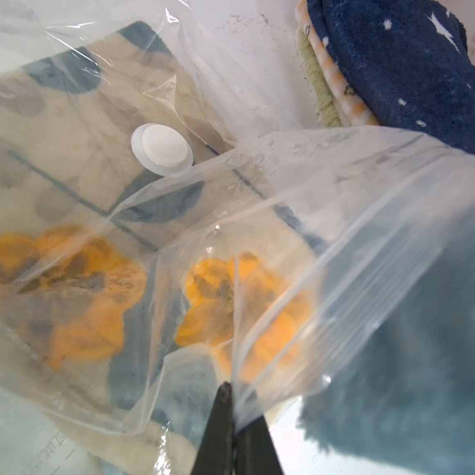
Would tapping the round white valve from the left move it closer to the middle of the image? yes
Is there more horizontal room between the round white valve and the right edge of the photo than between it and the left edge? yes
